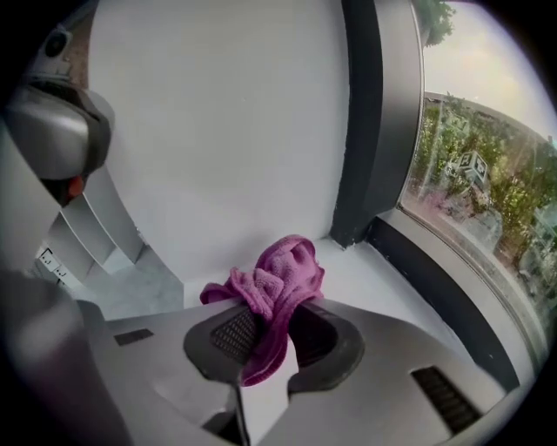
Prompt: What's the depth to the bunched cloth at column 279, row 279? Use a full sentence.
Response: In camera coordinates, the bunched cloth at column 279, row 279 has a depth of 9 cm.

Prompt: the depth at pixel column 170, row 215? Use a full sentence.
Response: The distance between the lens and pixel column 170, row 215 is 11 cm.

Prompt: Looking at this photo, what's the depth of pixel column 191, row 207? Use a full sentence.
Response: The z-distance from the camera to pixel column 191, row 207 is 12 cm.

